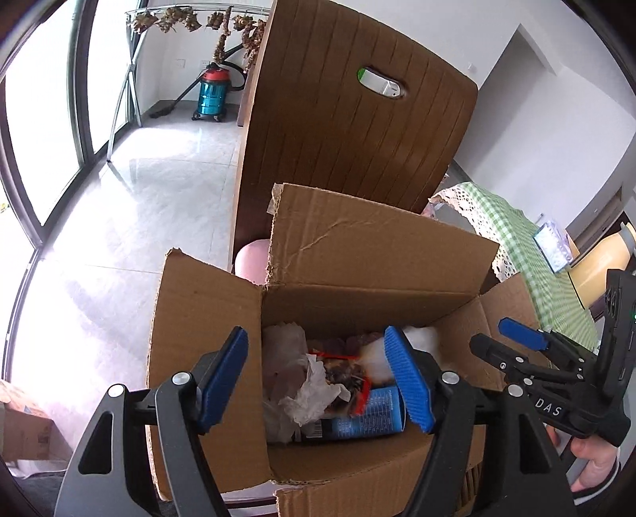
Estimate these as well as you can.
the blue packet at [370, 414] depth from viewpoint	0.243 m
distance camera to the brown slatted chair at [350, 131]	0.337 m
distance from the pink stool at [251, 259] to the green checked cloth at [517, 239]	0.416 m
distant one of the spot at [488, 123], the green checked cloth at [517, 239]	the spot at [488, 123]
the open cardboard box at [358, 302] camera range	0.249 m
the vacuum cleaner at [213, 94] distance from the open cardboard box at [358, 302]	2.064 m
